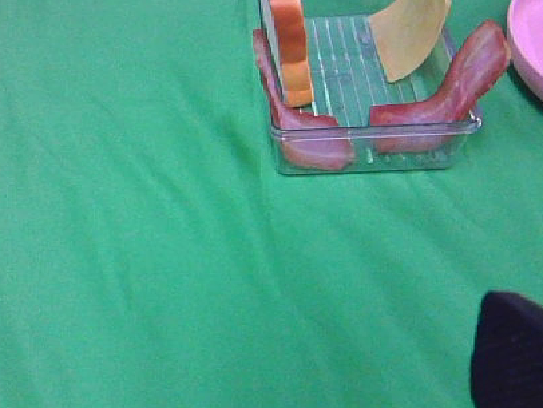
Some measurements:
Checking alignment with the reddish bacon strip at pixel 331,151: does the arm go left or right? Right, no doubt.
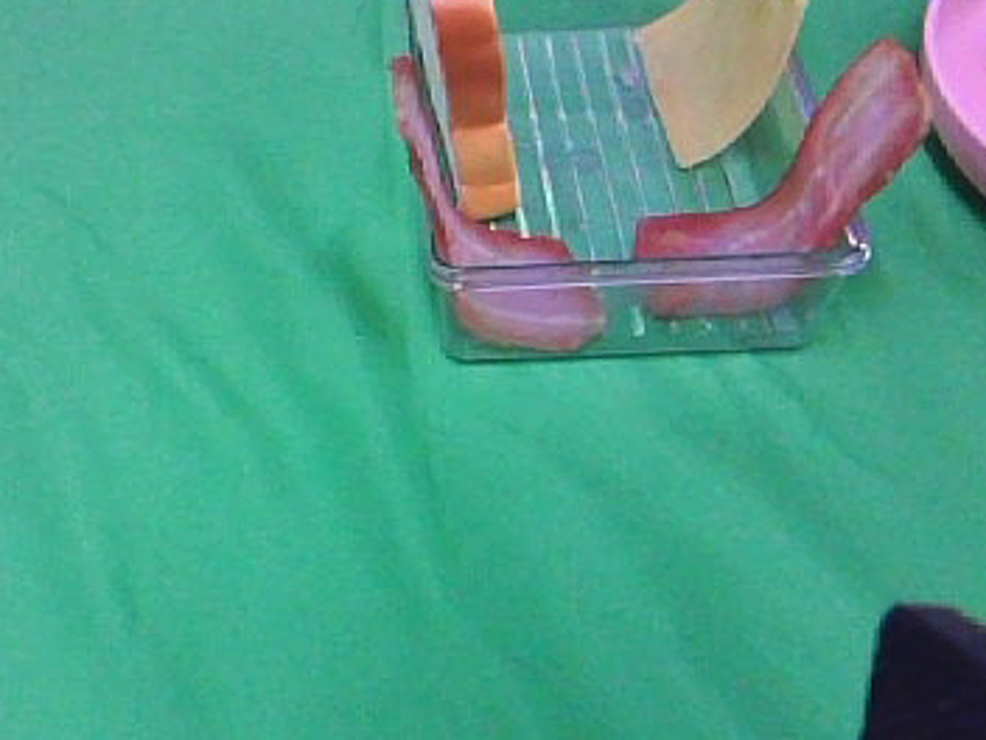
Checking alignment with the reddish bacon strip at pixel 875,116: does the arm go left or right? Right, no doubt.
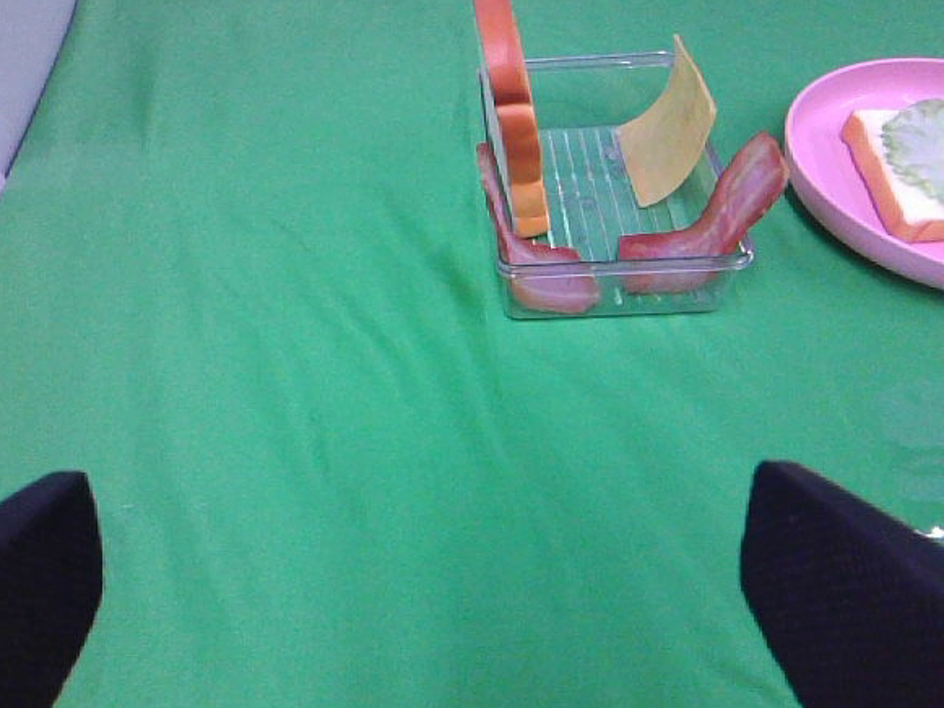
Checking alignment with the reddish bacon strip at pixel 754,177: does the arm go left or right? Right, no doubt.
